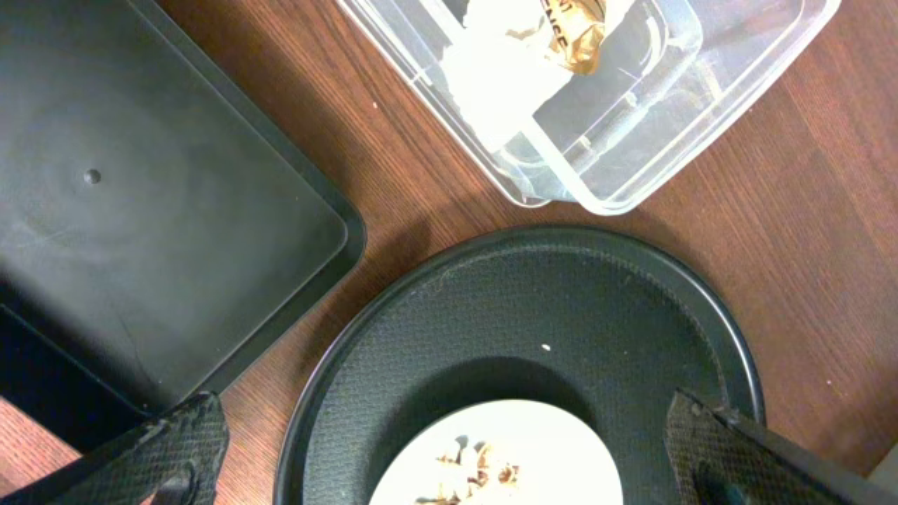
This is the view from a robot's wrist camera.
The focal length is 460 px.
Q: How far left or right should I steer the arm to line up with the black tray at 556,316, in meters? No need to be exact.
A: 0.08 meters to the right
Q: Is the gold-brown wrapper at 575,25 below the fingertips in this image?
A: no
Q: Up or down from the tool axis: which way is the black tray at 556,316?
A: down
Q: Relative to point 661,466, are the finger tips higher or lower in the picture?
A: higher
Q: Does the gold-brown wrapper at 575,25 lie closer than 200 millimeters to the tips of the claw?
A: no
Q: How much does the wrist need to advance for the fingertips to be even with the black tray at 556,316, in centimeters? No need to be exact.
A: 20 centimeters
